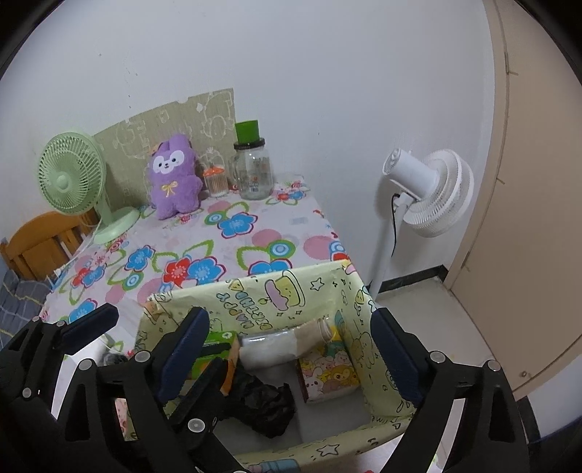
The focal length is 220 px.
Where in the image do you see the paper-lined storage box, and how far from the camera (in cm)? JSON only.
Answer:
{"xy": [255, 295], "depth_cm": 19.8}

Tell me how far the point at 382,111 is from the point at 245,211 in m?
0.526

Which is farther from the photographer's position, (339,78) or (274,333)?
(339,78)

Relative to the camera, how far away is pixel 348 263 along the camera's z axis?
0.199 metres

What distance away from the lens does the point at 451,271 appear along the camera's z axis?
3.501ft

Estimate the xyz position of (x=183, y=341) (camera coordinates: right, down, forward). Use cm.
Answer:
(-4.5, 3.9, 8.3)

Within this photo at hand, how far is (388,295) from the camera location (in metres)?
1.154

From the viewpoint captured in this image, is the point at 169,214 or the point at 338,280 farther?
the point at 169,214

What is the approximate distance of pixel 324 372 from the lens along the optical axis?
0.581 feet

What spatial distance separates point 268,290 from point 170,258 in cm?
27.6

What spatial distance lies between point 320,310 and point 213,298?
107 mm

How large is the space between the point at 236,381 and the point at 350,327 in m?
0.114

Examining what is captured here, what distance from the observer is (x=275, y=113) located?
1.748 feet

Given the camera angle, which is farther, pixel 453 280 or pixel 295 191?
pixel 453 280

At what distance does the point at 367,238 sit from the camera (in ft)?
2.847

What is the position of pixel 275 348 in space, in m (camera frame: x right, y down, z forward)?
(-0.013, 0.093, 0.198)

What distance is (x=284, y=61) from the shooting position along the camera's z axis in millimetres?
439

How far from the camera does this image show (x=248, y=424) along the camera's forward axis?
0.151 meters
